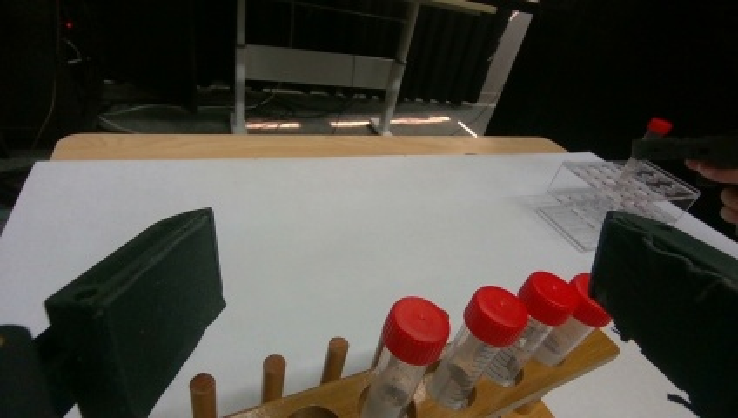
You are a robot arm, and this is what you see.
The true width of the red cap located at column 416, row 330 is 0.020 meters.
The camera is separated from the wooden tube rack located at column 335, row 399 by 0.145 meters.
Measured in 3D, the distance from the red cap located at column 416, row 330 to the wooden tube rack located at column 335, row 399 is 0.051 meters.
